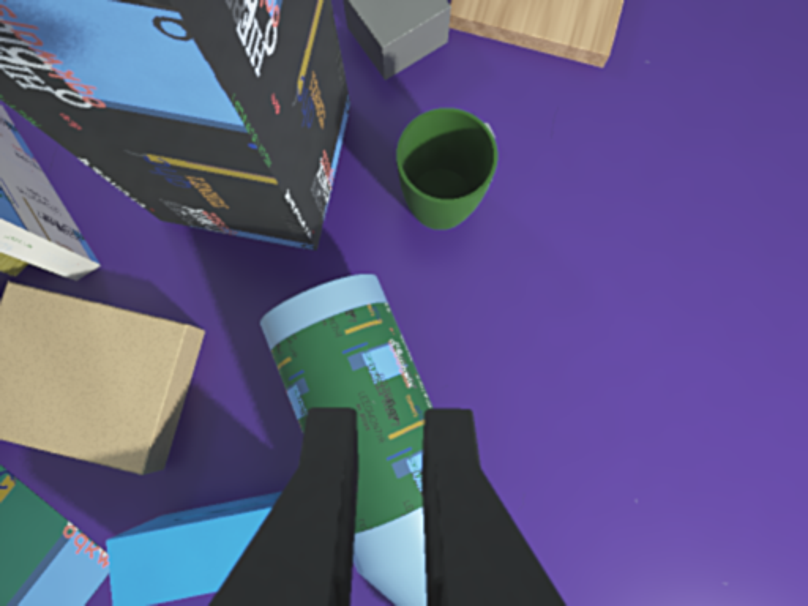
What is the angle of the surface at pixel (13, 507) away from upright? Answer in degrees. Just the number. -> 90
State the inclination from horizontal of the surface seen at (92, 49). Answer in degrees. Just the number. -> 90
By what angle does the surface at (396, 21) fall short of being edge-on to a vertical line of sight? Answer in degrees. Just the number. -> 90
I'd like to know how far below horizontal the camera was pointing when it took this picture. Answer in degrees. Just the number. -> 80
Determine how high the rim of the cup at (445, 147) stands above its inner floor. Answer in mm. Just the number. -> 59
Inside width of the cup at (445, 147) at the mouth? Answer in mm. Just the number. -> 44
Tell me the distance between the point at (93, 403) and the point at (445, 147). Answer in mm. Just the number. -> 223
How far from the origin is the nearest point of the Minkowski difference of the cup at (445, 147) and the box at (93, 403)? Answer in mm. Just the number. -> 129
